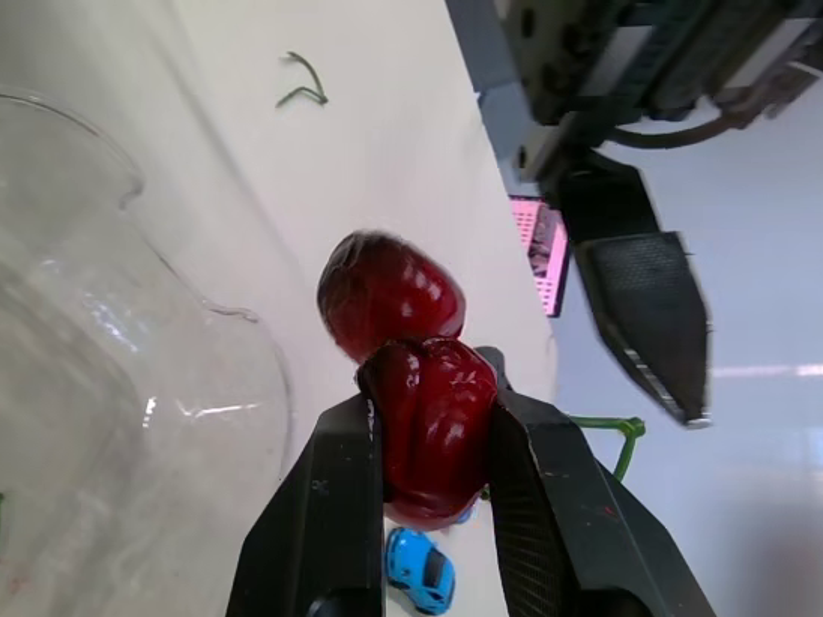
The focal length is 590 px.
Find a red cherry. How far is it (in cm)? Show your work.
Location: (382, 291)
Edges: (318, 308), (447, 273)
Size in the image = √((447 − 318)² + (308 − 273)²) = 134 px
True size ≈ 2.6 cm
Depth = focal length × true size / size in the image = 590 × 2.6 / 134 = 11.4 cm
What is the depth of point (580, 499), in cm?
6.6
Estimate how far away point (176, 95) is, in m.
0.28
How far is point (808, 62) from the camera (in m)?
0.15
